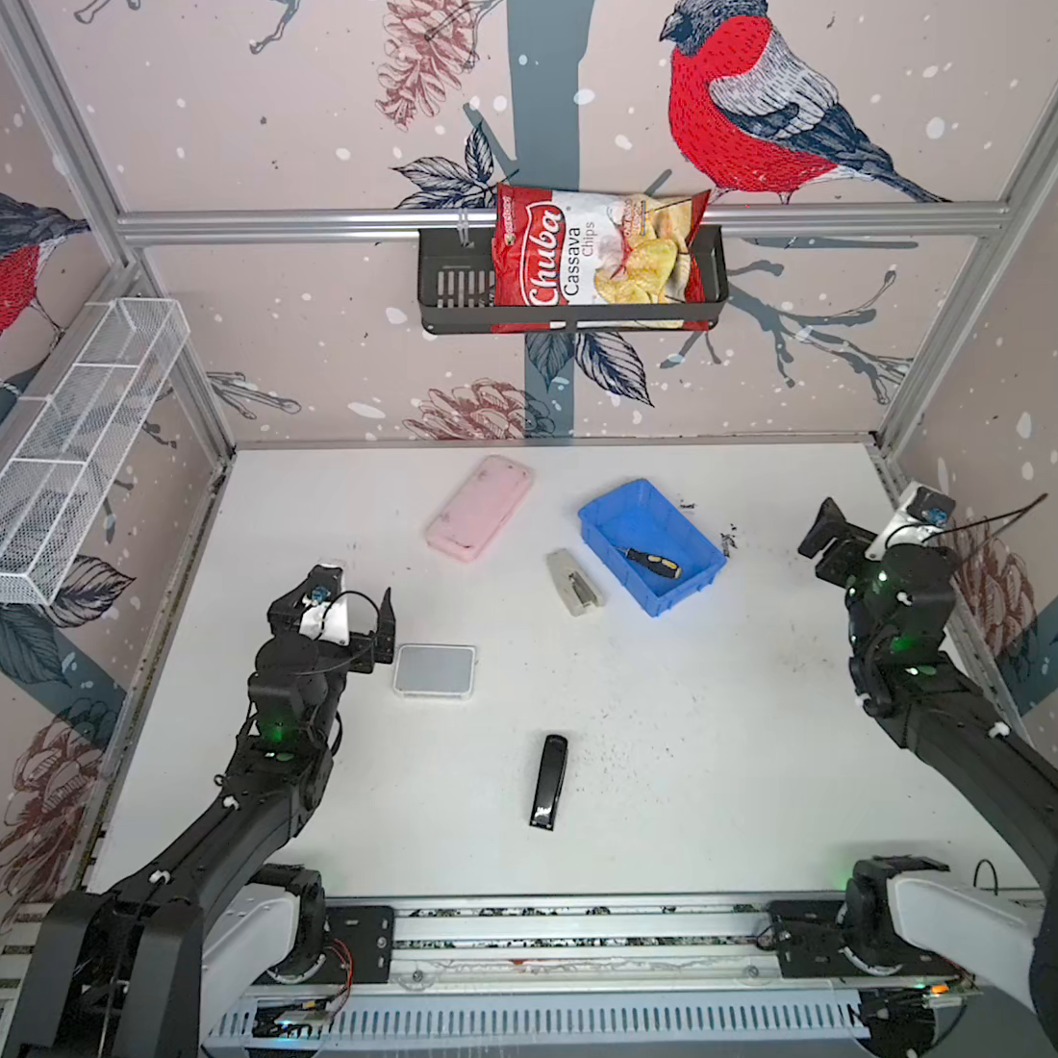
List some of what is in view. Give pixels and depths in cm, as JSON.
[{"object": "black yellow handled screwdriver", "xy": [666, 566], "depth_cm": 103.7}, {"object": "grey small stapler", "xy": [577, 593], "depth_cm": 100.2}, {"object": "white wire mesh shelf", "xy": [30, 525], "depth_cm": 72.5}, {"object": "red cassava chips bag", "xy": [555, 246], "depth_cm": 89.0}, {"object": "pink phone case", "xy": [464, 525], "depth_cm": 109.9}, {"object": "aluminium base rail", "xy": [719, 944], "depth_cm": 75.8}]
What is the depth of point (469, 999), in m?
0.718
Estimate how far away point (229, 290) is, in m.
1.045
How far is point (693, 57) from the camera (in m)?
0.827
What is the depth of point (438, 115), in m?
0.871
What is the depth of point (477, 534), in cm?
107.3
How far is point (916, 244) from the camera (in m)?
0.999
